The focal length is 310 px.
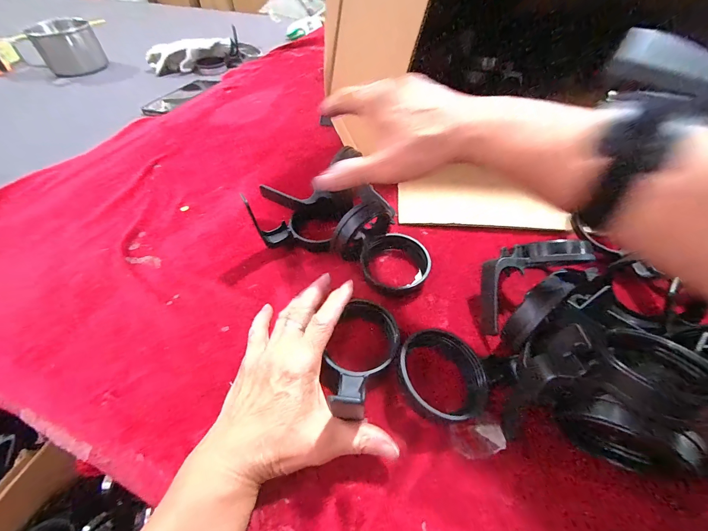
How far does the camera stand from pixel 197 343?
0.29m

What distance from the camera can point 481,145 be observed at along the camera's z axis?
7.33 inches

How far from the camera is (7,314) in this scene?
0.29 m

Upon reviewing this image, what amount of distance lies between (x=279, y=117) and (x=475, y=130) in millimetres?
459

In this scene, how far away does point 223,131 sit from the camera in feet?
1.76

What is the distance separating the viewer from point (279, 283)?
32.5cm

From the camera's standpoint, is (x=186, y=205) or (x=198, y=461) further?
(x=186, y=205)

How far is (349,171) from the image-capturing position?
23.1 cm

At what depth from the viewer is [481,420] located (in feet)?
0.79

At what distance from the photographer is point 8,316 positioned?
0.29 meters

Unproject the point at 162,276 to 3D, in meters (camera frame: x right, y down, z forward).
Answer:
(-0.209, 0.012, 0.337)

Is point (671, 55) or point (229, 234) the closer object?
point (671, 55)

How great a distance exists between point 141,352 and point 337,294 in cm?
18.8

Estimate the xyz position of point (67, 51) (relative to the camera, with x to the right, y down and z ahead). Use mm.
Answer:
(-697, -522, 755)

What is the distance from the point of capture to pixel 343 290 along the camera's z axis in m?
0.25

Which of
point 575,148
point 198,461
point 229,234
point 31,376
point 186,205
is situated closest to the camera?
point 575,148

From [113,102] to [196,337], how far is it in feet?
2.40

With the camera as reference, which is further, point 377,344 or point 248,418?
point 377,344

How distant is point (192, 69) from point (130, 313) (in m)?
0.73

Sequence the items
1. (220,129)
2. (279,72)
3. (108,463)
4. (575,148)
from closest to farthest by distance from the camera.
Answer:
(575,148), (108,463), (220,129), (279,72)

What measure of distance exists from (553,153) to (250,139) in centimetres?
46.6

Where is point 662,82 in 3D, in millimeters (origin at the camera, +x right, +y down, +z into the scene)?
(165, -98, 166)

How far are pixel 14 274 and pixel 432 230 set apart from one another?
1.501ft
